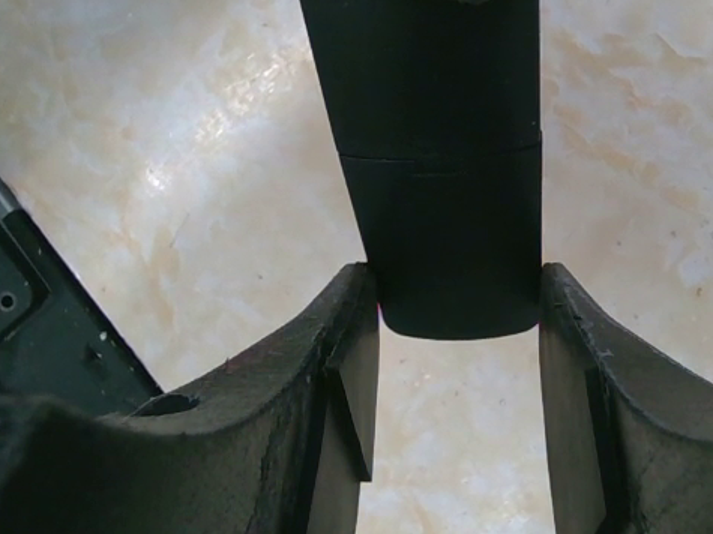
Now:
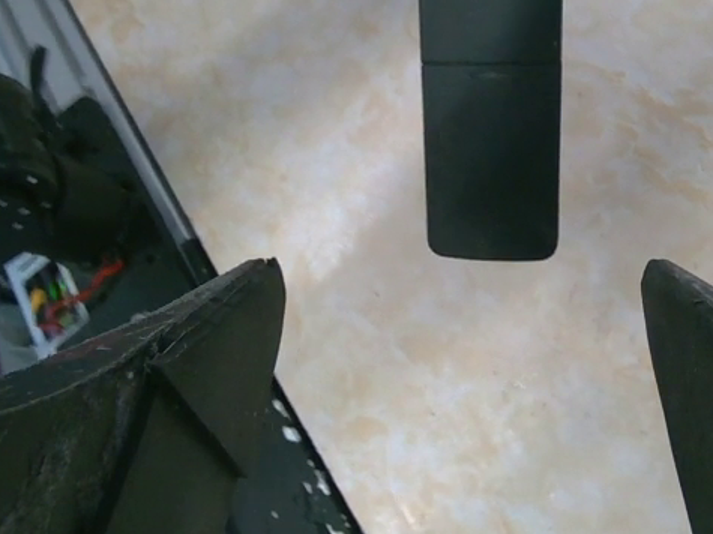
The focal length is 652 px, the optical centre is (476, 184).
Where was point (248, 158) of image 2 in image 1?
[76, 107]
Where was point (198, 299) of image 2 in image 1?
on the gripper
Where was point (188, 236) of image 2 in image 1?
[10, 208]
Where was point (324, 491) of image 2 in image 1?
hidden
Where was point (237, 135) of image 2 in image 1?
[57, 76]
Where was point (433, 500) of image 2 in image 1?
hidden
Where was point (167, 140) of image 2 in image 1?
out of view
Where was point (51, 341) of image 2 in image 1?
out of view
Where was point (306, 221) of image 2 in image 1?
[164, 189]
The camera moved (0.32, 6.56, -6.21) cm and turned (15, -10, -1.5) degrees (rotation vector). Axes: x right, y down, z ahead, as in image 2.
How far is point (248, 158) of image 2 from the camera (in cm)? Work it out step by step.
Same point in image 1: (76, 107)
Lens distortion: small
With the camera's turn undone = (76, 107) rotated by (-15, 10, 1.5) degrees = (218, 270)
Shift in y = 270 - 158 = 112 px
Pixels from centre = 270 - 184 = 86 px
Depth = (focal length × move down - pixels from centre × move ahead) / shift = (652 × 6.56 - 86 × (-6.21)) / 112 = (4277.12 - (-534.06)) / 112 = 4811.18 / 112 = 43.0 cm
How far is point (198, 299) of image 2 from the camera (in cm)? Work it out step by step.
Same point in image 1: it moves with the camera, so can't triangulate
Depth ≈ 11.2 cm
